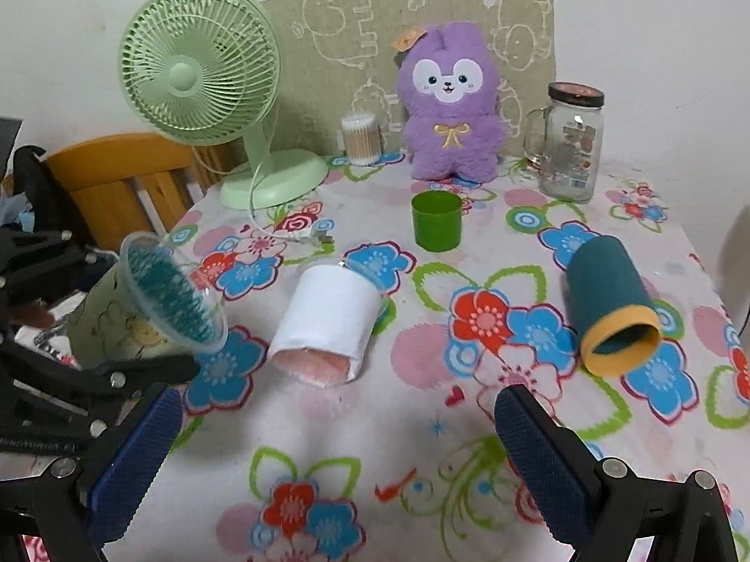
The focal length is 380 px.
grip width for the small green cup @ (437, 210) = 0.05 m
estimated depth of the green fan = 0.34 m
